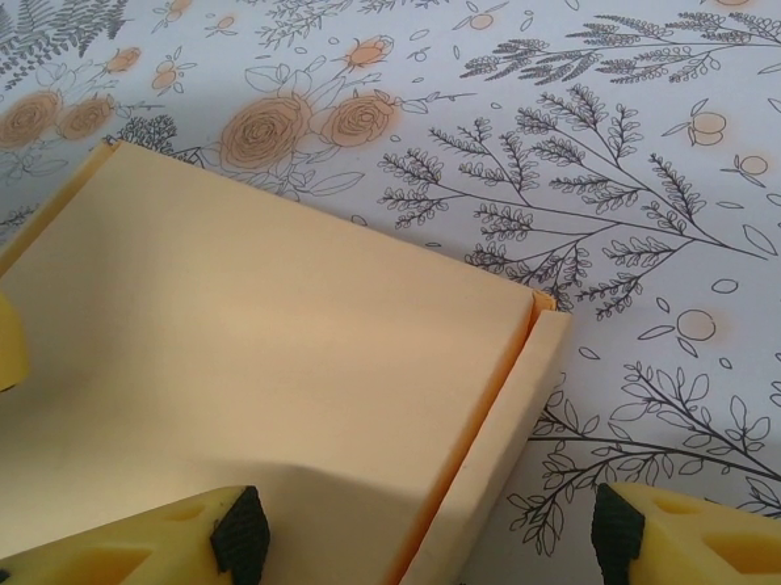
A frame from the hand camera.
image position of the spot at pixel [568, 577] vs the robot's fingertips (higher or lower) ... lower
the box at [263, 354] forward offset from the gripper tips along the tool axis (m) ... 0.031
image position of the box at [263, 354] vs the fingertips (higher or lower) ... higher
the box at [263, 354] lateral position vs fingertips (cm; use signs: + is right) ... -3.7
